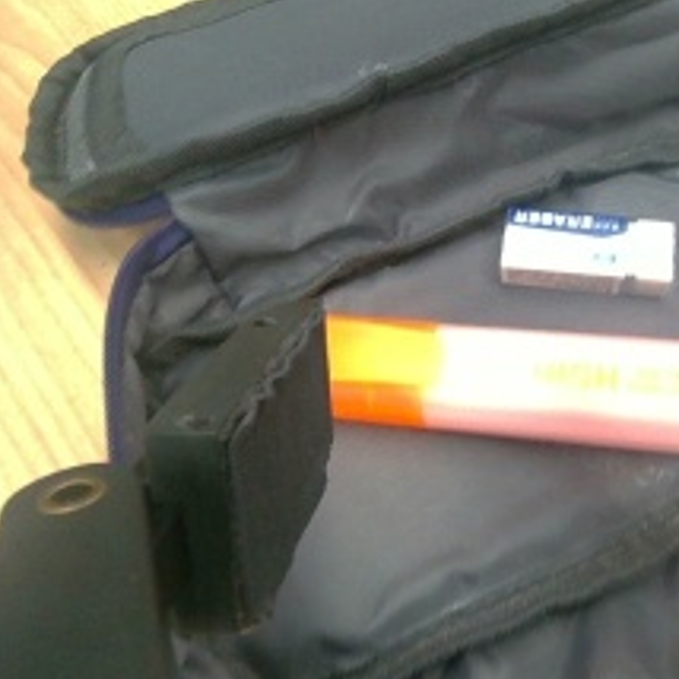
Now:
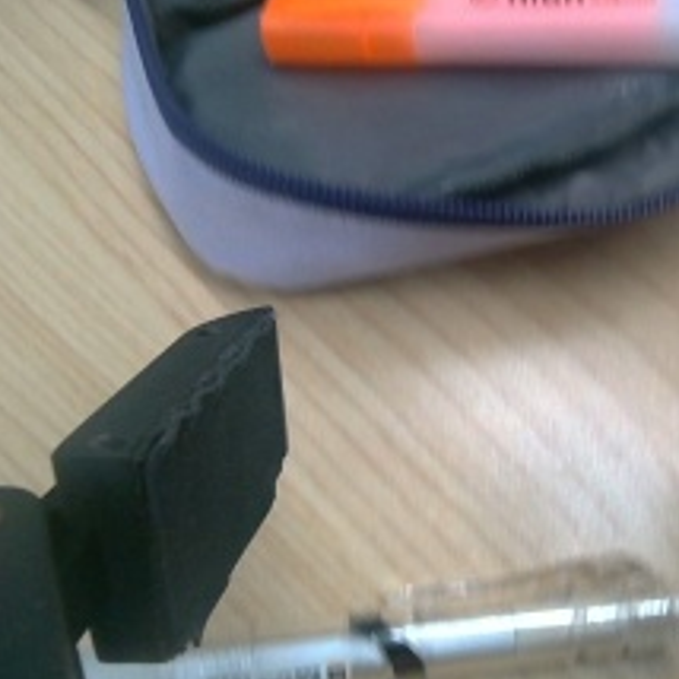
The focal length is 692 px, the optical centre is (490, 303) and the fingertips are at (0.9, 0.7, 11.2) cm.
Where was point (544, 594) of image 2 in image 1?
out of view
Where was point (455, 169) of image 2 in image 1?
[456, 588]
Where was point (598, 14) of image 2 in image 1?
[634, 401]
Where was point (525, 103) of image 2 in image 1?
[546, 484]
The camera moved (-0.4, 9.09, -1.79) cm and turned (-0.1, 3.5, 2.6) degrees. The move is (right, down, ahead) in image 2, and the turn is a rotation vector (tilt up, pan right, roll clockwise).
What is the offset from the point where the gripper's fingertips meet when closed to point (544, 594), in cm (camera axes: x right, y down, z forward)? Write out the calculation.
Same point in image 1: out of view, so can't triangulate
Depth by eye ≈ 12.0 cm
Right of the camera = (x - centre x) × depth / focal length = (544 - 490) × 12.0 / 692 = 0.9 cm
Down from the camera = (y - centre y) × depth / focal length = (594 - 303) × 12.0 / 692 = 5.0 cm
From the fingertips = (right, down, depth) - fingertips = (0.9, 5.0, 12.0) - (0.9, 0.7, 11.2) = (0.0, 4.3, 0.8) cm
Between the fingers? no
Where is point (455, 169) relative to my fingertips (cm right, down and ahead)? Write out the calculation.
Same point in image 1: (456, 588)
Lens distortion: small
With the camera's turn undone = (456, 588) rotated by (0.1, -3.5, -2.6) degrees = (427, 590)
Disparity in y = 590 - 169 = 421 px
Pixels from centre = 590 - 303 = 287 px
Depth = (focal length × move down - pixels from centre × move ahead) / disparity = (692 × 9.09 - 287 × (-1.79)) / 421 = (6290.28 - (-513.73)) / 421 = 6804.01 / 421 = 16.2 cm
Right of the camera = (x - centre x) × depth / focal length = (455 - 490) × 16.2 / 692 = -0.8 cm
Down from the camera = (y - centre y) × depth / focal length = (169 - 303) × 16.2 / 692 = -3.1 cm
From the fingertips = (right, down, depth) - fingertips = (-0.8, -3.1, 16.2) - (0.9, 0.7, 11.2) = (-1.7, -3.8, 5.0) cm
Between the fingers? no
